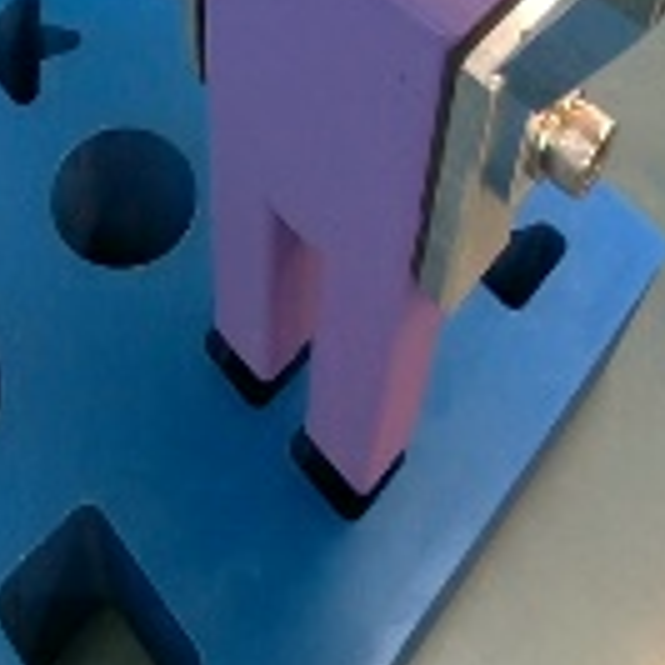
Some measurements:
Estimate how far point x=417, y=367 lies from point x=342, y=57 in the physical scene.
5.6cm.
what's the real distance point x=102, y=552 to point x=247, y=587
4.3cm.
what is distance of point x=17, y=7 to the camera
26.2cm.
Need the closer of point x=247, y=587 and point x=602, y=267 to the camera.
Point x=247, y=587.
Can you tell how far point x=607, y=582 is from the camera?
24.8cm.
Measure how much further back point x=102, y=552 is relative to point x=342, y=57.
7.7cm.
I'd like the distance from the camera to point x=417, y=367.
16.0cm.
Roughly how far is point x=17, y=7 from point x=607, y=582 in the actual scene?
24.1cm.
